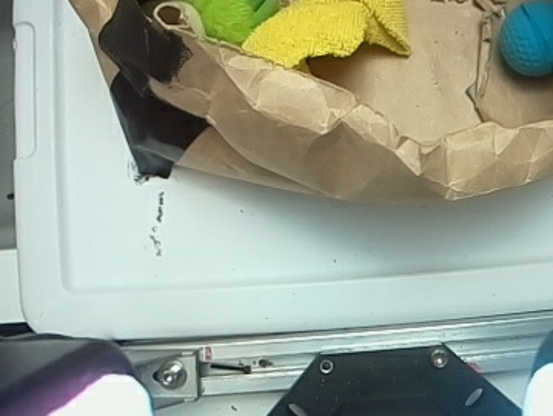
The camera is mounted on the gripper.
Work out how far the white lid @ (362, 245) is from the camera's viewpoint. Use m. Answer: 0.286
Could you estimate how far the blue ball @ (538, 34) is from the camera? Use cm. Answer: 24.7
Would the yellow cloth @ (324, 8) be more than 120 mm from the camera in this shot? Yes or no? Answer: yes
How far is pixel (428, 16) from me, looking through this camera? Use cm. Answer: 29.5
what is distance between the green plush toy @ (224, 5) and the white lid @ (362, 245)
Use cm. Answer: 15.2
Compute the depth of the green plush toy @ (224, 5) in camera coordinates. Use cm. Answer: 27.1
